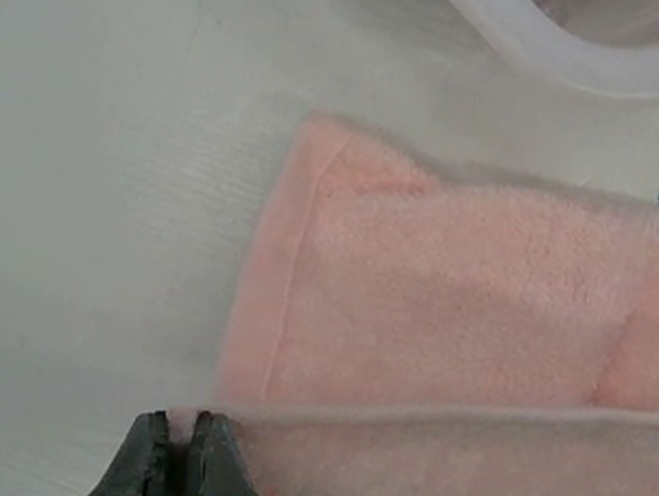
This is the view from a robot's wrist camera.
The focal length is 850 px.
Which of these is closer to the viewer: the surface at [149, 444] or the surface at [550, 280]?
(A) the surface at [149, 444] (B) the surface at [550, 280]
(A) the surface at [149, 444]
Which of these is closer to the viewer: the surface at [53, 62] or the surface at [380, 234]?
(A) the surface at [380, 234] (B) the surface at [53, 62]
(A) the surface at [380, 234]
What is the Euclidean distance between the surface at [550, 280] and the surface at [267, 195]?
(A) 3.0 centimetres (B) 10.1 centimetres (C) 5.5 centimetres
(B) 10.1 centimetres
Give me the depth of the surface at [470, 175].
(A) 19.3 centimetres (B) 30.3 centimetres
(B) 30.3 centimetres
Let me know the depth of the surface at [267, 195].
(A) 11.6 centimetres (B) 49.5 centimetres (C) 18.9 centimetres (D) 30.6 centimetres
(D) 30.6 centimetres
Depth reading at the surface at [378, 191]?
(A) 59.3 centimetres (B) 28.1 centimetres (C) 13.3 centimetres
(B) 28.1 centimetres
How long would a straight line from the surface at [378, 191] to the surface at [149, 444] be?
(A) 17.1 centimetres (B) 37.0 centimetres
(A) 17.1 centimetres
